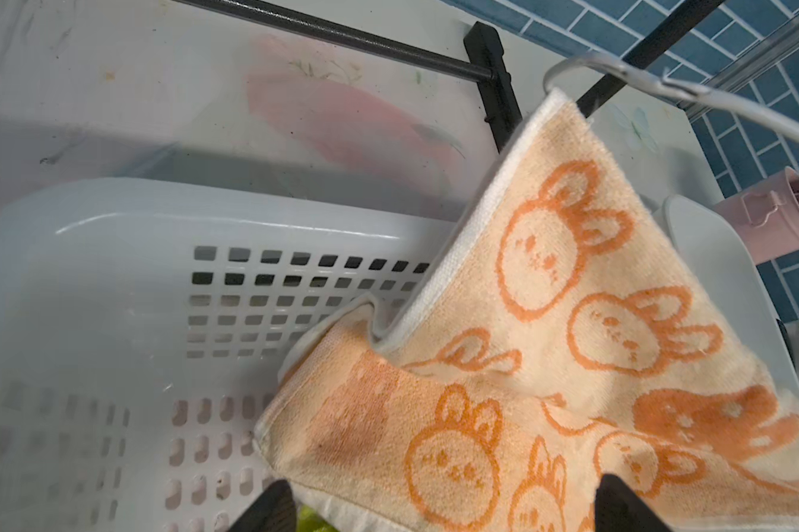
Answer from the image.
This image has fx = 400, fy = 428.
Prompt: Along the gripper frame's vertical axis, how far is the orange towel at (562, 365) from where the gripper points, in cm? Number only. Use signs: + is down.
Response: 4.2

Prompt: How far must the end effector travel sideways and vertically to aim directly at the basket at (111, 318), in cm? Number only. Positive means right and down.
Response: (-10.9, -1.3)

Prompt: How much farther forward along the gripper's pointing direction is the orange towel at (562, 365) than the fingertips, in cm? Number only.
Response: 8.5

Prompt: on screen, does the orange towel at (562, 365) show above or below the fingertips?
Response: above

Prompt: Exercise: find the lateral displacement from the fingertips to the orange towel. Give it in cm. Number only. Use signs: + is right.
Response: 5.6

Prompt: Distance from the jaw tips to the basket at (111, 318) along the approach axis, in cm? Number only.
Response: 4.5

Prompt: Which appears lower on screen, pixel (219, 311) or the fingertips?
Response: the fingertips

